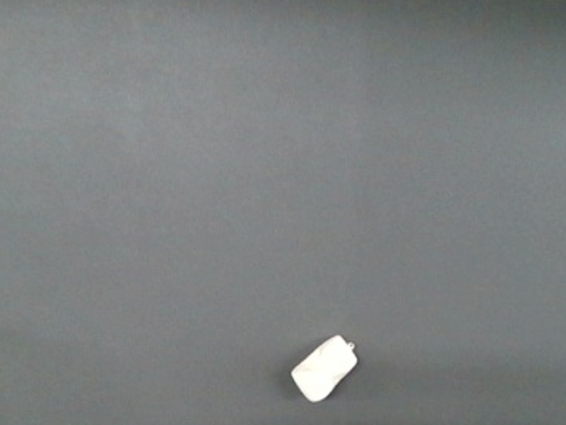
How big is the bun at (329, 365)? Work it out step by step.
Physical size ≈ 6.7 cm
Endpoints: (301, 391), (353, 344)
Size in pixels = √((353 − 301)² + (391 − 344)²) = 70 px
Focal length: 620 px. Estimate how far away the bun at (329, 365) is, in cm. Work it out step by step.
Distance from the camera = focal length × physical size ÷ size in pixels = 620 × 6.7 ÷ 70 = 59.3 cm
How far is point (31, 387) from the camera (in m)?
0.615
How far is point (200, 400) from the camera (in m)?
0.619
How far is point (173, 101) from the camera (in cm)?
57.6
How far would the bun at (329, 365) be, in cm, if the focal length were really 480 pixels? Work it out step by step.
Distance from the camera = focal length × physical size ÷ size in pixels = 480 × 6.7 ÷ 70 = 45.9 cm
